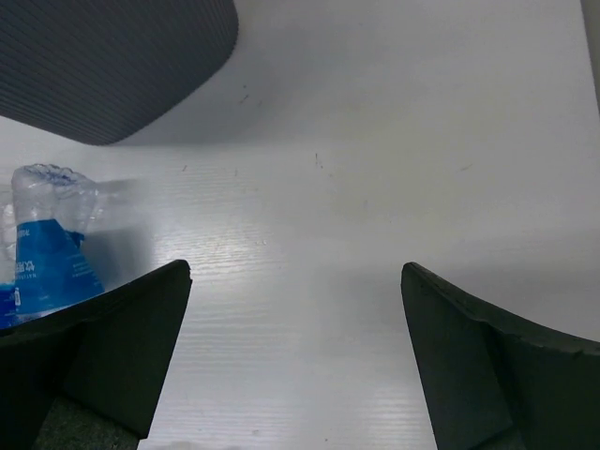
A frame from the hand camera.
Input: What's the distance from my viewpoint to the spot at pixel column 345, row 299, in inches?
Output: 11.7
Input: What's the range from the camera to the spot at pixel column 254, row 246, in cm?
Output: 30.9
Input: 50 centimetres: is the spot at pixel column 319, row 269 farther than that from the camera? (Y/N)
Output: N.
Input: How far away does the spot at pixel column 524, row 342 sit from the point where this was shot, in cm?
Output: 6.9
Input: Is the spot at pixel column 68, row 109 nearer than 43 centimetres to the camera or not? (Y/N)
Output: Y.
